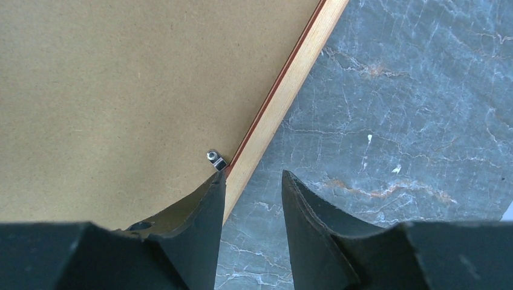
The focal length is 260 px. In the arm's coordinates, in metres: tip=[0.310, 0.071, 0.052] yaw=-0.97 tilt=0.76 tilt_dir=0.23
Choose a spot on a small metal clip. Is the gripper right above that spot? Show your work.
Small metal clip: at (214, 157)
Going straight down, the gripper lands at: (237, 161)
Offset right in the image ≈ -0.016 m
Offset up in the image ≈ 0.005 m
Image right, in the arm's axes = (cos(yaw), sin(yaw)) = (cos(-0.97), sin(-0.97)) = (0.565, -0.825)
Image up, in the arm's axes = (-sin(yaw), cos(yaw)) = (0.825, 0.565)
Move = offset right × image right + offset up × image up = -0.016 × (0.565, -0.825) + 0.005 × (0.825, 0.565) = (-0.005, 0.016) m
Goal = tip + move = (0.310, 0.071) + (-0.005, 0.016) = (0.305, 0.087) m
Length of the move = √((-0.005)² + 0.016²) = 0.017 m
Lined up (within 0.02 m)? 0.017 < 0.02, so yes
